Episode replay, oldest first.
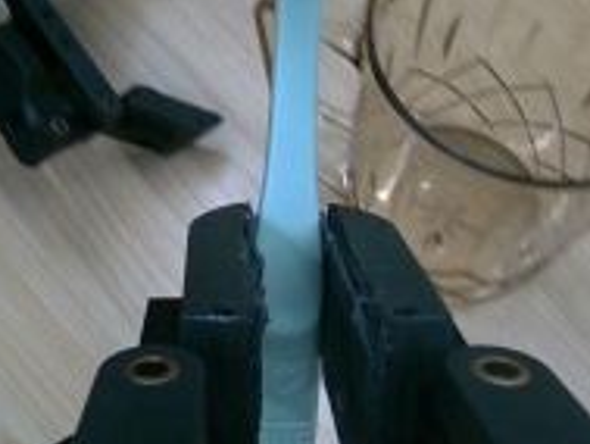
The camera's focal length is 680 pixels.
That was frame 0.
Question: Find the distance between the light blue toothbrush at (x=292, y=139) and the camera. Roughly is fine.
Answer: about 4 in

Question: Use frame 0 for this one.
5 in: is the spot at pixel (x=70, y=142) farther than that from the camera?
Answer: yep

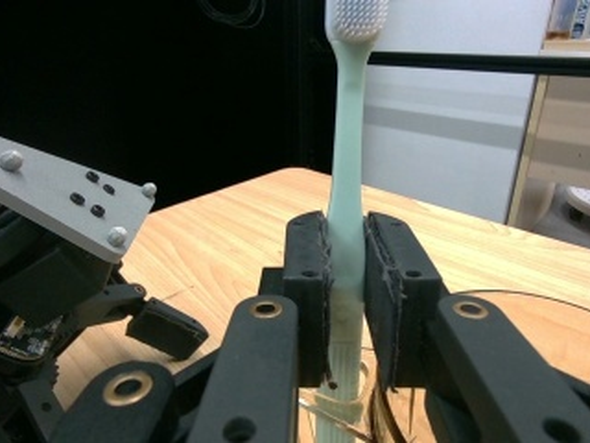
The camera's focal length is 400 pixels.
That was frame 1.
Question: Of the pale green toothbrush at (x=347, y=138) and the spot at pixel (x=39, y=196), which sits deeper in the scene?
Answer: the spot at pixel (x=39, y=196)

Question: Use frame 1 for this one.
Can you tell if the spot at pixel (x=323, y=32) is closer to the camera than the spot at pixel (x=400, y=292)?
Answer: nope

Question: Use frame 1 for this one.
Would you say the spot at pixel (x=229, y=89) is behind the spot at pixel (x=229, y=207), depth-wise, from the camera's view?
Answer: yep

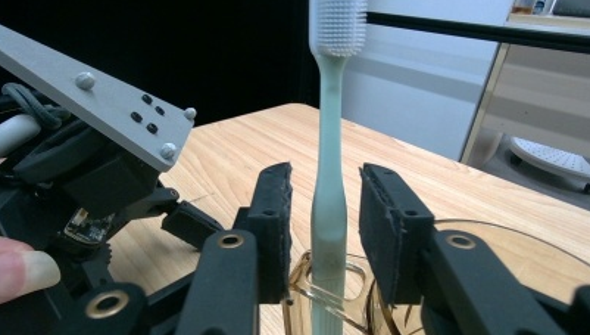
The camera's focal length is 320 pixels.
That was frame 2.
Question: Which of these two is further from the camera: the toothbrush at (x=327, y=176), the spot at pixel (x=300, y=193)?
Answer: the spot at pixel (x=300, y=193)

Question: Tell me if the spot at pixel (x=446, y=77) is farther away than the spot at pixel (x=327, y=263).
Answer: yep

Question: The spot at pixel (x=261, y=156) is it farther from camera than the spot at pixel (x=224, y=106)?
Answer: nope

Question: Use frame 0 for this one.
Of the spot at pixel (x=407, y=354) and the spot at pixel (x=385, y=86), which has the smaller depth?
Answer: the spot at pixel (x=407, y=354)

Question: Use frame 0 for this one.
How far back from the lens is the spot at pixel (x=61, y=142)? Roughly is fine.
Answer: about 8 in

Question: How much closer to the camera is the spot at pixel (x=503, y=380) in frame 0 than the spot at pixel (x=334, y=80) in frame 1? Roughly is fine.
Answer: 56 in

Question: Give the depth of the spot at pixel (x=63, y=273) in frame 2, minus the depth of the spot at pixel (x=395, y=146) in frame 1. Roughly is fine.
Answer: -58 in

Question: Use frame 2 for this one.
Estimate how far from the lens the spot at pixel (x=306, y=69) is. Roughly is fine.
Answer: about 59 in

